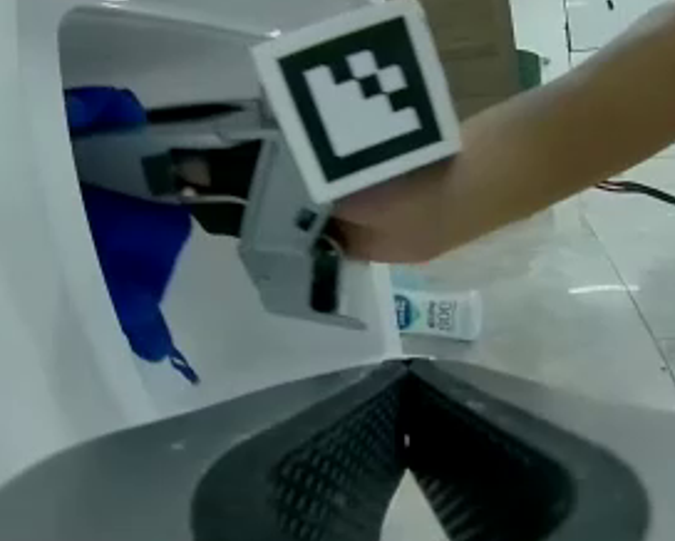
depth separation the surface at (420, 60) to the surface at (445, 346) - 37 cm
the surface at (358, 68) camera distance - 12 cm
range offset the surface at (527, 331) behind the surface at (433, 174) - 32 cm
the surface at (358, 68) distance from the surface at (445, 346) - 43 cm
